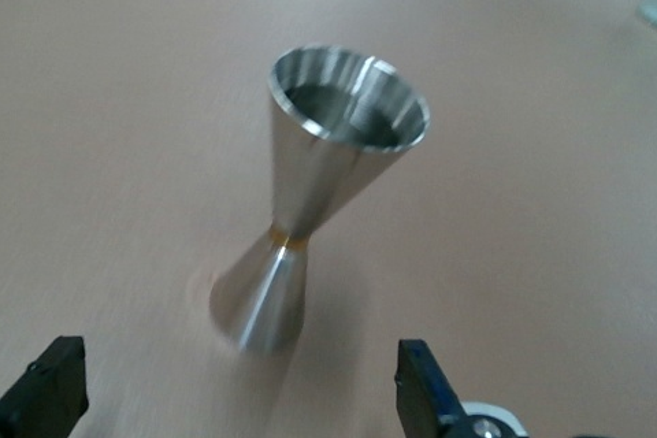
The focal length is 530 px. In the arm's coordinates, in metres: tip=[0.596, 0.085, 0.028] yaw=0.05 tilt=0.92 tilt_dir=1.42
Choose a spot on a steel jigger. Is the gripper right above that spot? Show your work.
Steel jigger: at (318, 211)
Where the gripper would land: (223, 395)
Gap right in the image ≈ 0.014 m
Gap up in the image ≈ 0.027 m
Image right, in the arm's axes = (cos(yaw), sin(yaw)) = (cos(0.05), sin(0.05)) = (0.999, 0.050)
Image up, in the arm's axes = (-sin(yaw), cos(yaw)) = (-0.050, 0.999)
Move = gap right × image right + gap up × image up = 0.014 × (0.999, 0.050) + 0.027 × (-0.050, 0.999) = (0.013, 0.028) m
Target = tip + move = (0.596, 0.085) + (0.013, 0.028) = (0.609, 0.113) m
Distance to move = √(0.013² + 0.028²) = 0.031 m
Lined up (within 0.02 m)? 0.031 ≥ 0.02, so no
